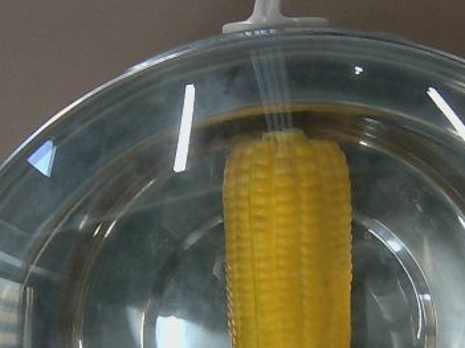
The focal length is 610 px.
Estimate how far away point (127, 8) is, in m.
0.299
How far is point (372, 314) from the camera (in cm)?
29.4
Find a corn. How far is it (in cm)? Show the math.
Position in the image: (286, 184)
Endpoints: (227, 256), (351, 251)
Span in pixels = √((351 - 227)² + (256 - 251)²) = 124 px
Real span ≈ 4.8 cm
Distance = focal length · real span / span in pixels = 610 · 4.8 / 124 = 23.6 cm
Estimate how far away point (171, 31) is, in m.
0.301
